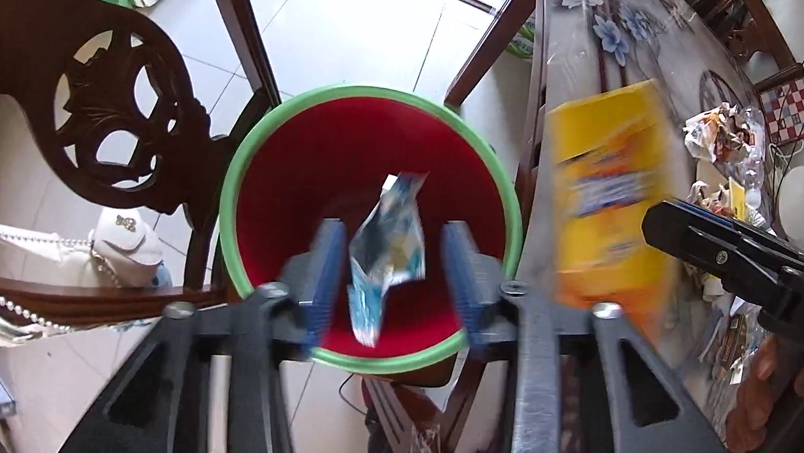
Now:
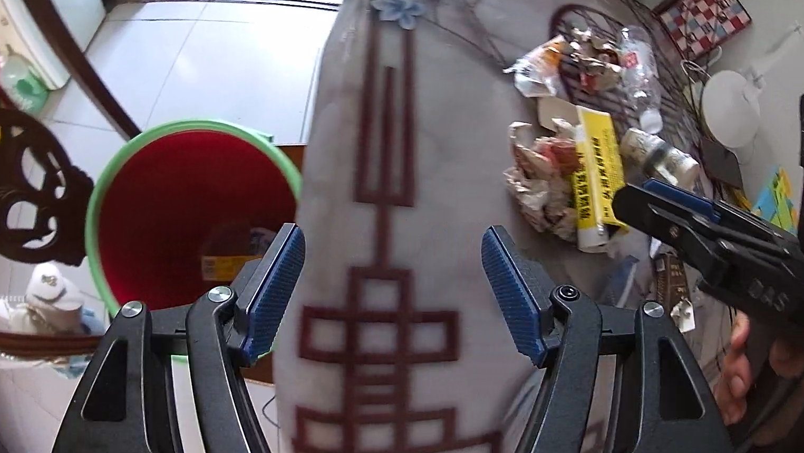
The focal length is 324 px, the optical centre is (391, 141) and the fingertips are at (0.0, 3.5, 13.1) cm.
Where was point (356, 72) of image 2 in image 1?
[592, 97]
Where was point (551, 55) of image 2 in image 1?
[714, 124]
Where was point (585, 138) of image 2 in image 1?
[732, 206]
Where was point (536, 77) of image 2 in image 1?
[700, 140]
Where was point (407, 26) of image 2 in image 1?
[621, 62]
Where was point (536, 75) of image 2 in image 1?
[701, 138]
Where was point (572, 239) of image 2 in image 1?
[702, 285]
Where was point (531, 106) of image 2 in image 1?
[691, 165]
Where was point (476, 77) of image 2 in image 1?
[662, 128]
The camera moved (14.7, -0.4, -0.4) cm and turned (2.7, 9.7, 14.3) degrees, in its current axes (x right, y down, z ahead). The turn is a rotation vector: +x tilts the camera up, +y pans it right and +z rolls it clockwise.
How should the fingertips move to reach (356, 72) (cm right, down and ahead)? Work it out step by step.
In image 1: (592, 97)
Lens distortion: too large to triangulate
Depth by eye ≈ 26.7 cm
Right of the camera = (x − centre x) × depth ÷ focal length = (356 − 391) × 26.7 ÷ 324 = -2.9 cm
Down from the camera = (y − centre y) × depth ÷ focal length = (72 − 141) × 26.7 ÷ 324 = -5.7 cm
From the fingertips = (right, down, depth) − fingertips = (-2.9, -5.7, 26.7) − (0.0, 3.5, 13.1) = (-2.9, -9.2, 13.6) cm
Between the fingers? no
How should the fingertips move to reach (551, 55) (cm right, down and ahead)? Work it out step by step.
In image 1: (714, 124)
Lens distortion: too large to triangulate
Depth by eye ≈ 28.9 cm
Right of the camera ≈ 16.1 cm
Down from the camera ≈ -8.6 cm
From the fingertips = (right, down, depth) − fingertips = (16.1, -8.6, 28.9) − (0.0, 3.5, 13.1) = (16.1, -12.1, 15.8) cm
Between the fingers? no
